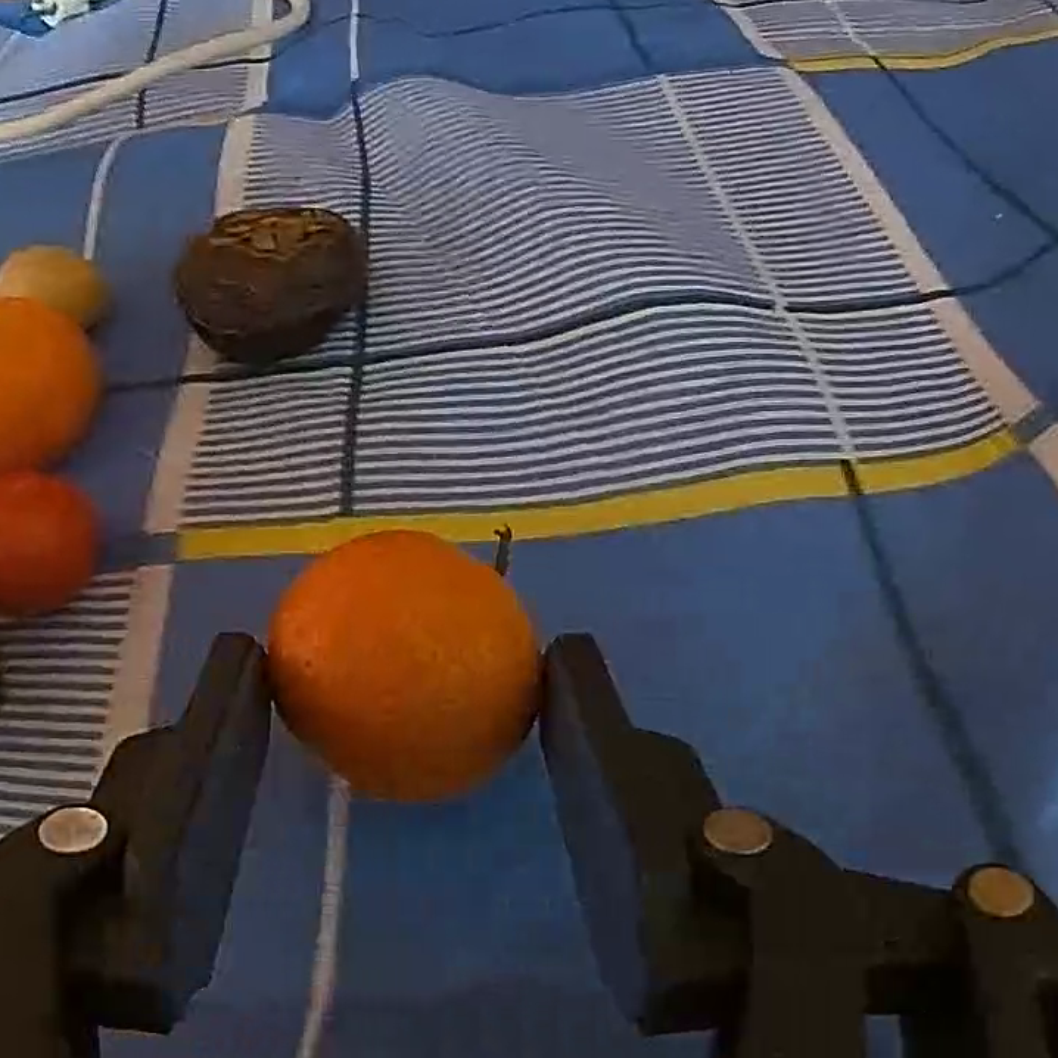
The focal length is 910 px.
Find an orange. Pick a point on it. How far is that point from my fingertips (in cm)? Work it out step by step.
Where the fingertips would meet: pixel (409, 665), depth ≈ 12.9 cm
Orange: pixel (401, 653), depth ≈ 10.8 cm
Ahead = object depth − fingertip depth = 10.8 − 12.9 = -2.1 cm
Right of the fingertips ≈ -0.1 cm
Down from the fingertips ≈ -0.8 cm
Total distance = √(ahead² + right² + down²) = √((-2.1)² + (-0.1)² + (-0.8)²) = 2.2 cm
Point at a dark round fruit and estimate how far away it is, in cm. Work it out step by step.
Pixel: (270, 282)
Edges: (174, 285), (363, 285)
Size in the image = 363 − 174 = 189 px
Physical size ≈ 4.2 cm
Distance = focal length × physical size / size in the image = 910 × 4.2 / 189 = 20.2 cm
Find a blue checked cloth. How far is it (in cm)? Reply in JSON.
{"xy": [1030, 414], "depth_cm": 14.8}
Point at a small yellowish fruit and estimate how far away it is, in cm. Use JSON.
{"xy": [49, 274], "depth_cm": 20.9}
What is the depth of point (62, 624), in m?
0.16
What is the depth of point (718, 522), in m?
0.15
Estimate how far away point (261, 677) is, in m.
0.11
